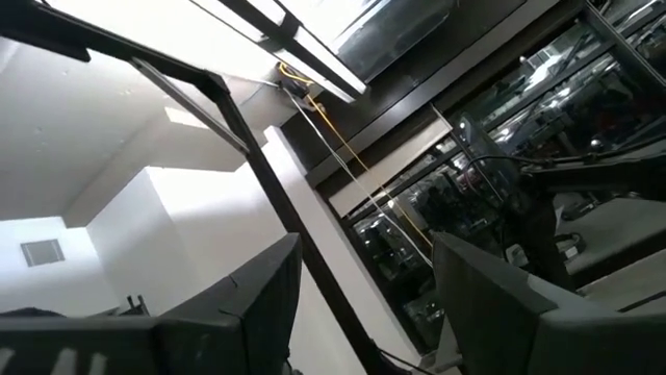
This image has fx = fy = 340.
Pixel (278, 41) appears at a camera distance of 158 cm.
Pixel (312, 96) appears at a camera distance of 356 cm.
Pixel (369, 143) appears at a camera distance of 354 cm.
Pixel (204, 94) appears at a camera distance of 85 cm.
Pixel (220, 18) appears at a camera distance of 130 cm.
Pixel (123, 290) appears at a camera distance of 320 cm.
